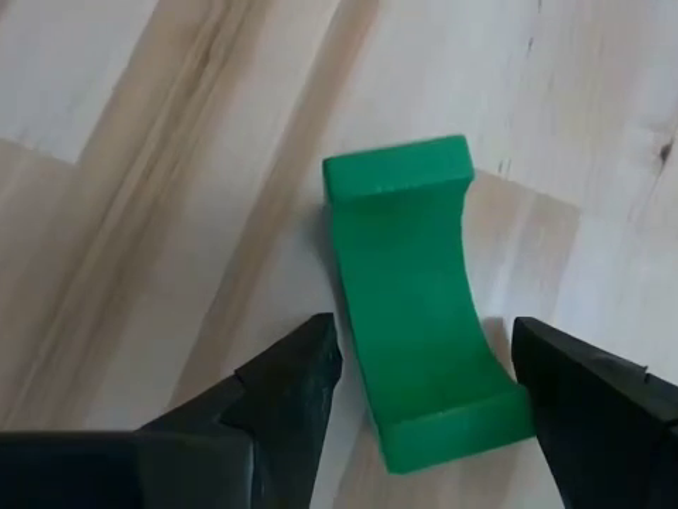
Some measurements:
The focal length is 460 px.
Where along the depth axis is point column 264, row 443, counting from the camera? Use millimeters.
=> 63 mm.
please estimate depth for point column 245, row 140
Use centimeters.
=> 11.9 cm.
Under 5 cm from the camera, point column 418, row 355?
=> Nope.
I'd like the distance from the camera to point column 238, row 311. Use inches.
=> 4.5 in.
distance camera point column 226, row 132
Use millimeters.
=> 120 mm.
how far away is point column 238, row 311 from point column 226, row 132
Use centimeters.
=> 4.5 cm.
